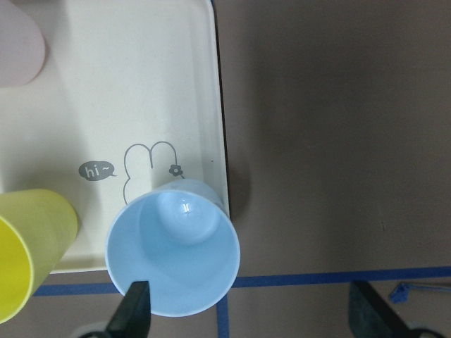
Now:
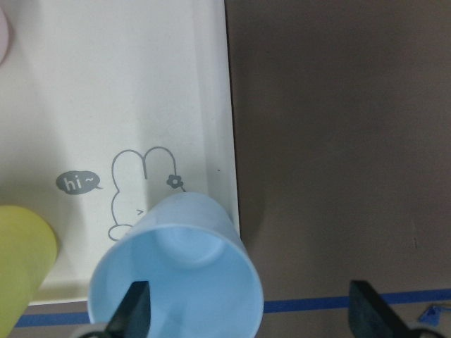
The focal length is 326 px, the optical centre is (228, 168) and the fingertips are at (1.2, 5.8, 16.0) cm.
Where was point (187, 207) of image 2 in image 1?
[185, 191]
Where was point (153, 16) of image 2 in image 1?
[159, 36]
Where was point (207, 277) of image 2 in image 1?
[201, 249]
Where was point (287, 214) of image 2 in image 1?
[270, 199]
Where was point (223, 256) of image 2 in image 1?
[215, 233]
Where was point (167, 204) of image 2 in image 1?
[168, 186]
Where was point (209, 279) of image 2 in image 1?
[203, 251]
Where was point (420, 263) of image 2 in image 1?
[388, 244]
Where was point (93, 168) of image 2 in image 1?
[109, 159]
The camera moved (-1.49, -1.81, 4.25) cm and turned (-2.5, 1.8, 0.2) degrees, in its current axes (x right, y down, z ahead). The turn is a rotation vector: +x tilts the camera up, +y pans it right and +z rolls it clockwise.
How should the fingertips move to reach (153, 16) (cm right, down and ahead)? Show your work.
Same point in image 1: (159, 36)
Lens distortion: small
Corrected for the turn = (159, 36) rotated by (2.5, -1.8, -0.2) degrees = (146, 18)
Parallax in x = 146 - 153 = -7 px, too small to triangulate
Depth by eye ≈ 19.1 cm
Right of the camera = (x - centre x) × depth / focal length = (153 - 228) × 19.1 / 326 = -4.4 cm
Down from the camera = (y - centre y) × depth / focal length = (16 - 168) × 19.1 / 326 = -8.9 cm
Offset = (right, down, depth) - fingertips = (-4.4, -8.9, 19.1) - (1.2, 5.8, 16.0) = (-5.6, -14.7, 3.1) cm
Between the fingers? no
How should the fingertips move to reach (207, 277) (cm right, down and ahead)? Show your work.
Same point in image 1: (201, 249)
Lens distortion: small
Corrected for the turn = (201, 249) rotated by (2.5, -1.8, -0.2) degrees = (191, 234)
Parallax in y = 234 - 277 = -43 px
Pixels from centre = 234 - 168 = 66 px
Depth = (focal length × move down - pixels from centre × move ahead) / parallax = (326 × (-1.81) - 66 × 4.25) / (-43) = (-590.06 - 280.5) / (-43) = -870.56 / (-43) = 20.2 cm
Right of the camera = (x - centre x) × depth / focal length = (207 - 228) × 20.2 / 326 = -1.3 cm
Down from the camera = (y - centre y) × depth / focal length = (277 - 168) × 20.2 / 326 = 6.8 cm
Offset = (right, down, depth) - fingertips = (-1.3, 6.8, 20.2) - (1.2, 5.8, 16.0) = (-2.5, 1.0, 4.2) cm
Between the fingers? no
